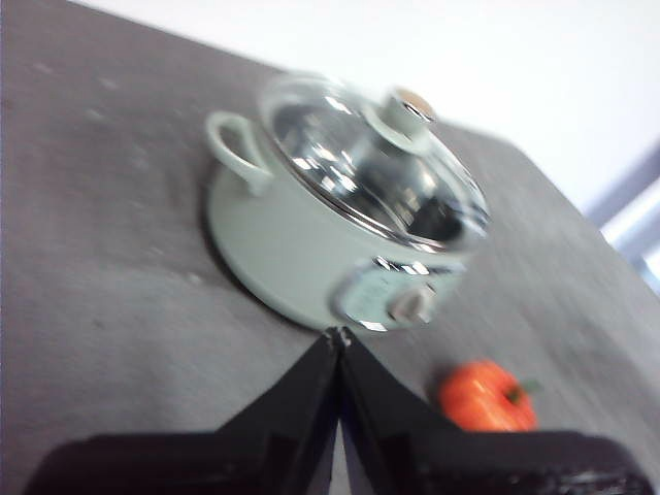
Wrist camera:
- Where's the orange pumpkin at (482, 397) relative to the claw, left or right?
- Right
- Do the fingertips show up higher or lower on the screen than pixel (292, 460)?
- Higher
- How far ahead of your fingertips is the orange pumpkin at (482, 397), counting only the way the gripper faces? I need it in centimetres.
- 21.8 centimetres
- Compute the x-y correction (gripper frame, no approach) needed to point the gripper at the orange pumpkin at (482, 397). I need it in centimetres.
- 12.4 centimetres right / 19.0 centimetres down
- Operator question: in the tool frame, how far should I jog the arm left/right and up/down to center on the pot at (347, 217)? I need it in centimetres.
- 0.7 centimetres right / 2.4 centimetres down
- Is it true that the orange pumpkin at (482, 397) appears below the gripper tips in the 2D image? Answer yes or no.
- Yes
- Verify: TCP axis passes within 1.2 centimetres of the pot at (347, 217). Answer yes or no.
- No
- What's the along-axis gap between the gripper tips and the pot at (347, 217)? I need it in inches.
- 8.0 inches
